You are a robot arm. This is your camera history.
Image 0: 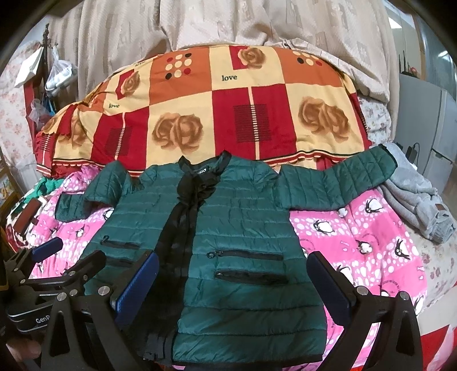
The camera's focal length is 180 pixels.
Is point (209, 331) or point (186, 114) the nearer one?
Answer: point (209, 331)
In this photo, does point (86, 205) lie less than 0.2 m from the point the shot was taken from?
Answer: no
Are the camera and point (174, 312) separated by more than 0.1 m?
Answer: yes
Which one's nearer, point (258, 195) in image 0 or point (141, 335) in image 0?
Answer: point (141, 335) in image 0
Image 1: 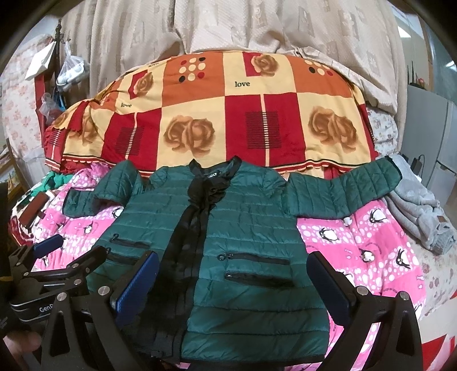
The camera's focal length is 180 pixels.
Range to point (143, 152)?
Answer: 0.63 m
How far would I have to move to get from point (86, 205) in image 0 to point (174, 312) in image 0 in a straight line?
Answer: 0.43 m
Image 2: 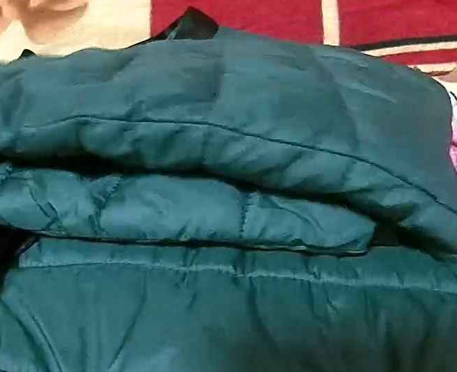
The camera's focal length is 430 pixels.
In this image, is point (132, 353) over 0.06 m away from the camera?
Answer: yes
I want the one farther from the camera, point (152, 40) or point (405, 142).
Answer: point (152, 40)
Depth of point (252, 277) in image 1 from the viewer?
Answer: 0.27 m
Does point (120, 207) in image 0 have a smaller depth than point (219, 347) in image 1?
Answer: no
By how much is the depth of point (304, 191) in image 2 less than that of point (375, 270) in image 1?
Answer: 0.13 m
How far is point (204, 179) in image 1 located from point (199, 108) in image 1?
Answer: 0.29 m
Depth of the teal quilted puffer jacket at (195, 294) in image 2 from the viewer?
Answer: 0.13 m
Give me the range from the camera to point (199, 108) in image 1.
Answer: 0.59 m
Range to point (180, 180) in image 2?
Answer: 0.16 m
